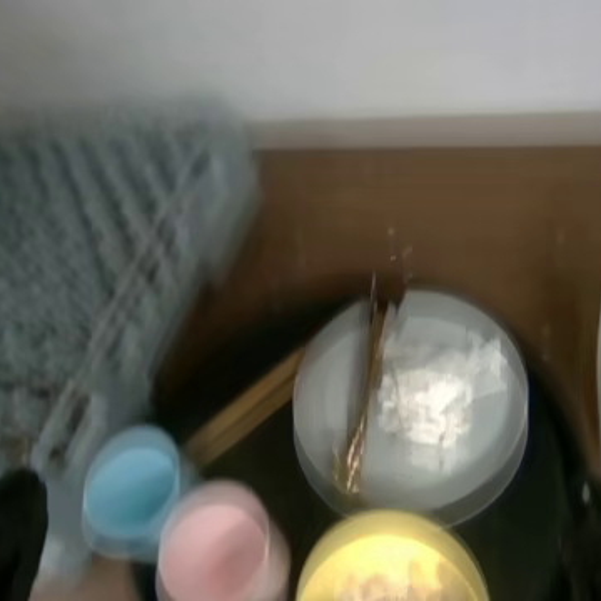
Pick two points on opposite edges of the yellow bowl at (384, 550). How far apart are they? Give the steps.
Physical size ≈ 11.0 cm
Edge pixels: (309, 555), (469, 555)
Size in pixels = 469 - 309 = 160 px
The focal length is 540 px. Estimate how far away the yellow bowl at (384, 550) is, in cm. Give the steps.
Depth = focal length × physical size / size in pixels = 540 × 11.0 / 160 = 37.1 cm
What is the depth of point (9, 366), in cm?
56.6
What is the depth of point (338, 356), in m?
0.494
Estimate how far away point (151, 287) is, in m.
0.531
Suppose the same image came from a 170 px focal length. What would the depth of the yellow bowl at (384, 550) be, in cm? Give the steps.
Depth = focal length × physical size / size in pixels = 170 × 11.0 / 160 = 11.7 cm
